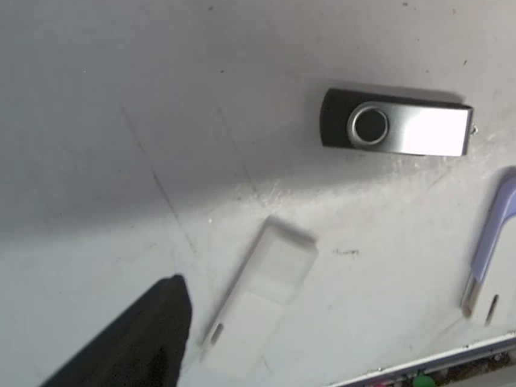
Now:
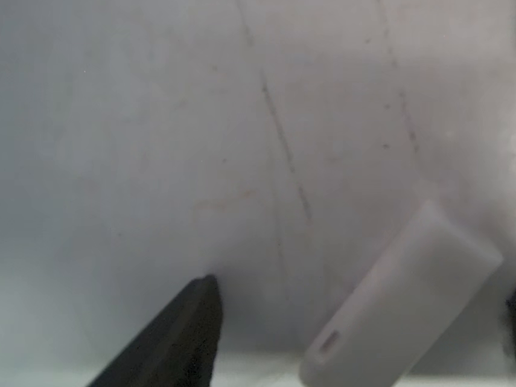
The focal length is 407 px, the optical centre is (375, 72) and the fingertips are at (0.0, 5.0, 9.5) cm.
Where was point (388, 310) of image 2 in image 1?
[254, 302]
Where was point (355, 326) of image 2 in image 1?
[233, 318]
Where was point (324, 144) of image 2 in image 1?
[198, 204]
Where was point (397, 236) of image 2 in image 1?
[252, 253]
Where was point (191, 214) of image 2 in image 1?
[111, 266]
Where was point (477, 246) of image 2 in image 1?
[304, 249]
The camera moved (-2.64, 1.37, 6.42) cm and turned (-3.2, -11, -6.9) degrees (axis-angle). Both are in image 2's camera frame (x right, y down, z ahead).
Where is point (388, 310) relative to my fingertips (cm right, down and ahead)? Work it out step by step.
In image 1: (254, 302)
Lens distortion: small
With the camera's turn undone = (254, 302) rotated by (3.2, 11, 6.9) degrees = (314, 254)
Disparity in x = 314 - 388 = -74 px
Pixels from centre = 314 - 375 = -61 px
Depth = (focal length · move right - pixels from centre · move ahead) / disparity = (407 · (-2.64) - (-61) · 6.42) / (-74) = (-1074.48 - (-391.62)) / (-74) = -682.86 / (-74) = 9.2 cm
Right of the camera ≈ 0.3 cm
Down from the camera ≈ 5.0 cm
Offset = (right, down, depth) - fingertips = (0.3, 5.0, 9.2) - (0.0, 5.0, 9.5) = (0.3, 0.0, -0.3) cm
Between the fingers? yes
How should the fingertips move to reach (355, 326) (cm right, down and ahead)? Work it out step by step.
In image 1: (233, 318)
Lens distortion: small, but non-square pixels can throw off triangulation
Depth ≈ 9.9 cm
Right of the camera ≈ -0.5 cm
Down from the camera ≈ 5.8 cm
Offset = (right, down, depth) - fingertips = (-0.5, 5.8, 9.9) - (0.0, 5.0, 9.5) = (-0.5, 0.8, 0.4) cm
Between the fingers? yes
